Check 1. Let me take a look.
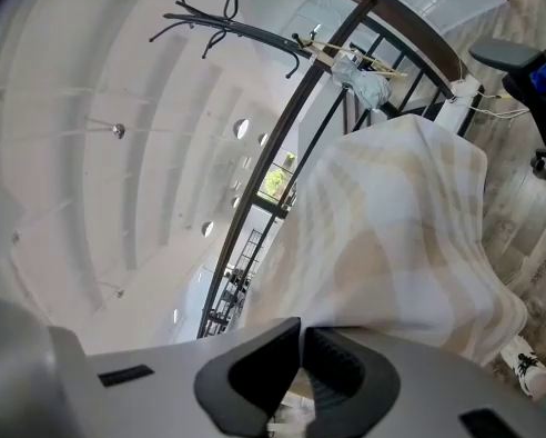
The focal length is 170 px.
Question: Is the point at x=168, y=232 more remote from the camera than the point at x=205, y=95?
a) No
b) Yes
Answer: b

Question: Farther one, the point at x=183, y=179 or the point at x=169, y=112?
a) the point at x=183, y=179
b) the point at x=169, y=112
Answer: a

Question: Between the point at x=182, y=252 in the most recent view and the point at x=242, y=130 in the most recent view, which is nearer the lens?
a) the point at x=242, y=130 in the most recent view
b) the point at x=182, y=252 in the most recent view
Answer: a

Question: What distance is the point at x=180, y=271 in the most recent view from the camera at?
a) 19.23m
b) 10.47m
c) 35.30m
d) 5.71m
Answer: d

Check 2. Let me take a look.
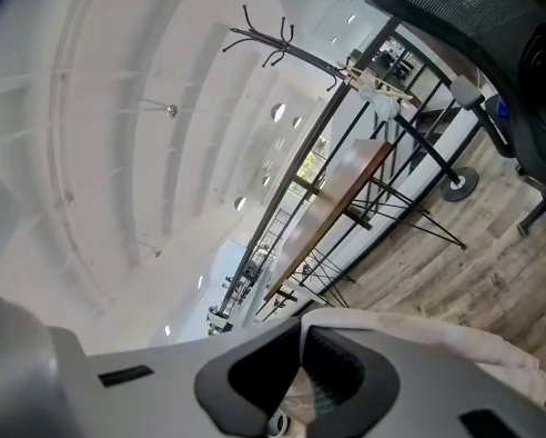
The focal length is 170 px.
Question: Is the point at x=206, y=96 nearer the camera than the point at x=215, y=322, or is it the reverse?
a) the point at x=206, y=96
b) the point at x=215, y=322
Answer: b

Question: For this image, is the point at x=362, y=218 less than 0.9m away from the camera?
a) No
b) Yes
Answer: a

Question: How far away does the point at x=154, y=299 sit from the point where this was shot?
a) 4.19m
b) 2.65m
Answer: a

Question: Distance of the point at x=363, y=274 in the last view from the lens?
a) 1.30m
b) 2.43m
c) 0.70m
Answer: a

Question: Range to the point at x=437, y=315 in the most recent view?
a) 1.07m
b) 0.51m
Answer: b

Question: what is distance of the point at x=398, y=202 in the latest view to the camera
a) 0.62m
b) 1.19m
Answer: b

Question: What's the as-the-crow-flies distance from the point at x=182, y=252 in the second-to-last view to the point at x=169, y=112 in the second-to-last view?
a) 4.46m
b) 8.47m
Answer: a

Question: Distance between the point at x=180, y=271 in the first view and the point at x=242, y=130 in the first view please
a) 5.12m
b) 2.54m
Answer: a

